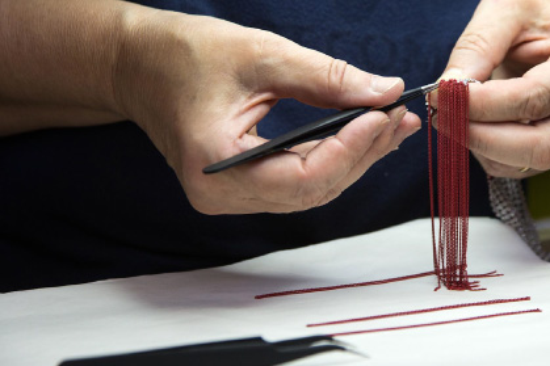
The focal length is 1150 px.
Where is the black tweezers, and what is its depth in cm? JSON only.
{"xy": [193, 360], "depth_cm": 38.6}
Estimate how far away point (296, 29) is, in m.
0.52
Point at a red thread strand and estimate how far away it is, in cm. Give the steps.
Position in the image: (368, 282)
Edge pixels: (257, 295), (502, 274)
Size in the image = √((502 - 257)² + (295 - 274)²) = 246 px
Physical size ≈ 10.3 cm
Depth = focal length · physical size / size in the image = 1150 · 10.3 / 246 = 48.2 cm
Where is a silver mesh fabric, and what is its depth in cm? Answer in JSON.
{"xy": [528, 232], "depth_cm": 54.3}
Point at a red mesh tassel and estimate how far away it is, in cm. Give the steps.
Position in the image: (449, 185)
Edge pixels: (449, 80), (449, 287)
Size in the image = 287 - 80 = 207 px
Physical size ≈ 8.8 cm
Depth = focal length · physical size / size in the image = 1150 · 8.8 / 207 = 48.9 cm
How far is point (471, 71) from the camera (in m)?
0.48
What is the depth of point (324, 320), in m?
0.43
